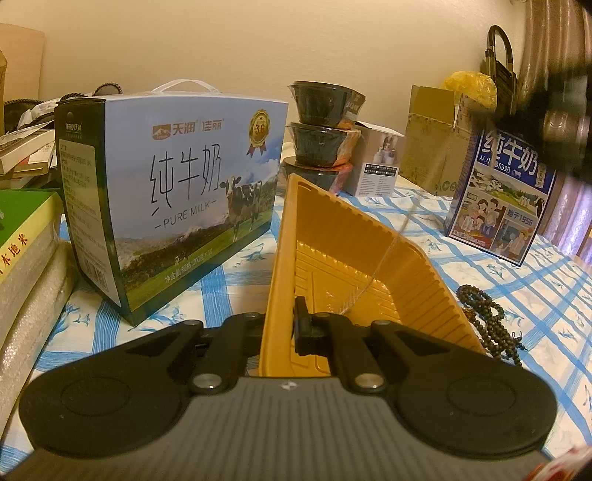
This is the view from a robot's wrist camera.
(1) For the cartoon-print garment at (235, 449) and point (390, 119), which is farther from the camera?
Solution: I can't answer that: there isn't a cartoon-print garment in the photo.
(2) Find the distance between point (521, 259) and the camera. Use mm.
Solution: Around 481 mm.
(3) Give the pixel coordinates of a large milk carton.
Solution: (173, 192)
